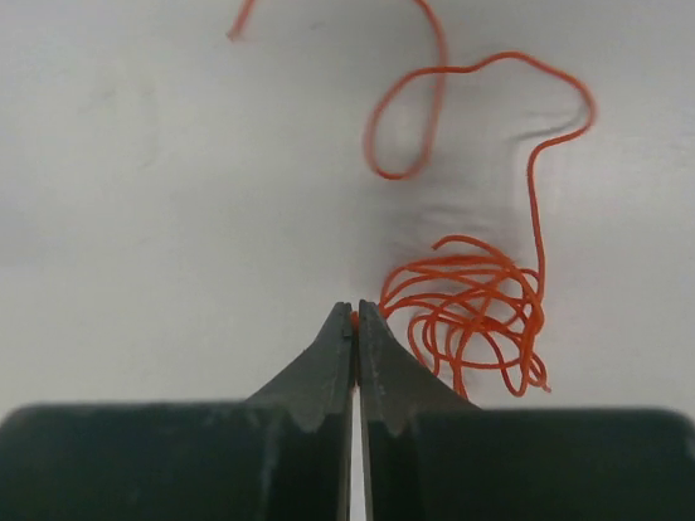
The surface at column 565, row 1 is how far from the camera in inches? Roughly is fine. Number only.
6
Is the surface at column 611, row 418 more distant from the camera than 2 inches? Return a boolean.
false
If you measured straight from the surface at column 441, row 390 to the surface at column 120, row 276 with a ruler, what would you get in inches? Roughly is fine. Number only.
7
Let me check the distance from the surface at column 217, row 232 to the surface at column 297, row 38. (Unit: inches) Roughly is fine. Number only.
3
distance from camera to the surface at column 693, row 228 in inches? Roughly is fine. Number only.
6
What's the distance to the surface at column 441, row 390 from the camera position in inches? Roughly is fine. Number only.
3
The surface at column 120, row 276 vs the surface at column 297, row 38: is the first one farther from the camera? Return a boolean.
true
